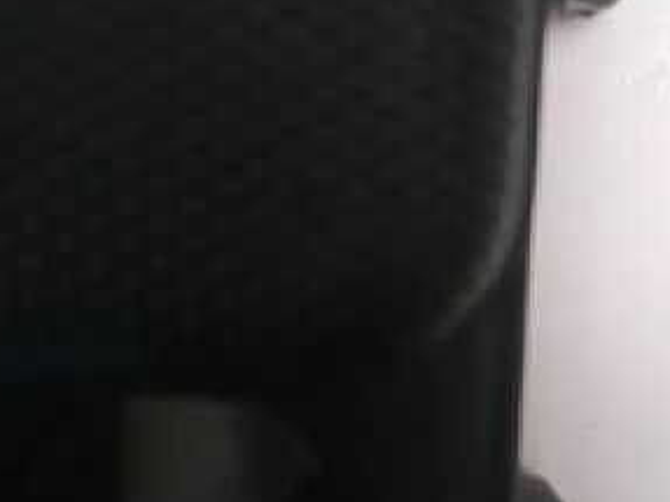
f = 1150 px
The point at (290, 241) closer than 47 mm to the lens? No.
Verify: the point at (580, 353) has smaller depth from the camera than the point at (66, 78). No.
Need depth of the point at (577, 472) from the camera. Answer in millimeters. About 121 mm.
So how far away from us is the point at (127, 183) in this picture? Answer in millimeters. About 69 mm.
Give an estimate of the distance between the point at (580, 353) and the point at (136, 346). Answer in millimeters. About 63 mm.
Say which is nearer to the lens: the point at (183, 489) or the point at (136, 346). The point at (136, 346).
